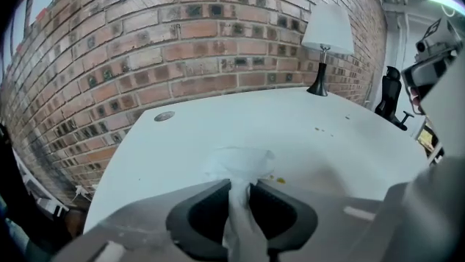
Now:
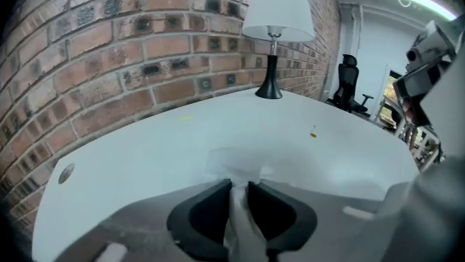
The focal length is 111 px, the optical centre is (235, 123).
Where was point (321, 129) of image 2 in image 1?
[352, 116]
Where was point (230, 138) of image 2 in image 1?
[297, 109]
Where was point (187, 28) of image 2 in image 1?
[265, 37]
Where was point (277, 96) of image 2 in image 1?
[323, 94]
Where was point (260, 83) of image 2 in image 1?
[310, 83]
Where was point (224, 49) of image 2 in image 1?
[287, 54]
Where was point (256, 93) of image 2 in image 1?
[307, 90]
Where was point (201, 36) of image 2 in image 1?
[274, 43]
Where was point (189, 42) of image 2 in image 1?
[266, 47]
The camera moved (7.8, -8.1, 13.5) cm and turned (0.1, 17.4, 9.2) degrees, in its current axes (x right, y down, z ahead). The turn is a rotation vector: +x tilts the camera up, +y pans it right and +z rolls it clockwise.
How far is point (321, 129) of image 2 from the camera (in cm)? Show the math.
Same point in image 1: (352, 116)
Lens distortion: too large to triangulate
Estimated depth ≈ 19.7 cm
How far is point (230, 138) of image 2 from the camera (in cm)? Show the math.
Same point in image 1: (297, 109)
Lens distortion: too large to triangulate
Estimated depth ≈ 18.2 cm
